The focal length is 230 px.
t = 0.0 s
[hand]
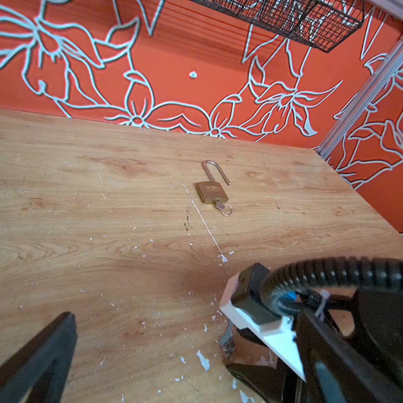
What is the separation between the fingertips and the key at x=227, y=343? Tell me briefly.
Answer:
23 cm away.
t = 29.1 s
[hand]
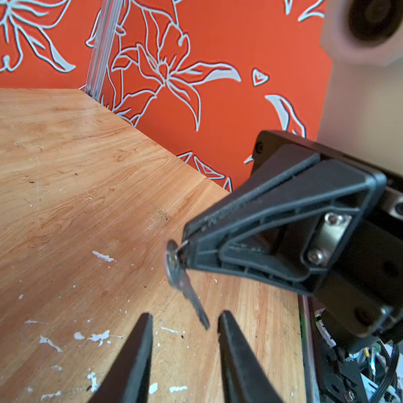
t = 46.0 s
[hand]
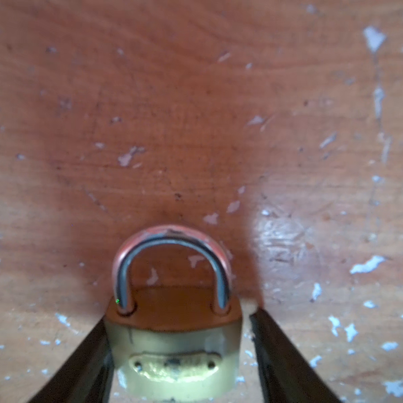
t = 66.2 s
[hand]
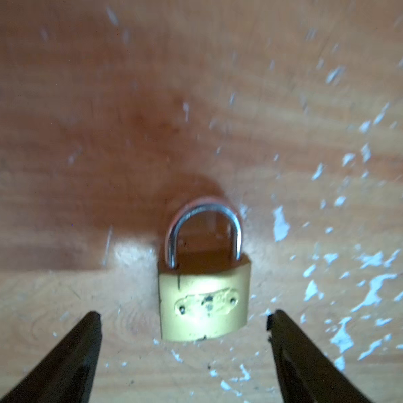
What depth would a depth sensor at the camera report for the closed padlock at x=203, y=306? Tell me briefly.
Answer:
Maybe 11 cm.
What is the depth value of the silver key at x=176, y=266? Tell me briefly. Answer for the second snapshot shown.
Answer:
Looks like 9 cm.
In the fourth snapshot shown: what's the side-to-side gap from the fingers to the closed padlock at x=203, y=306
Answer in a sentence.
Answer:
It's 1 cm right.
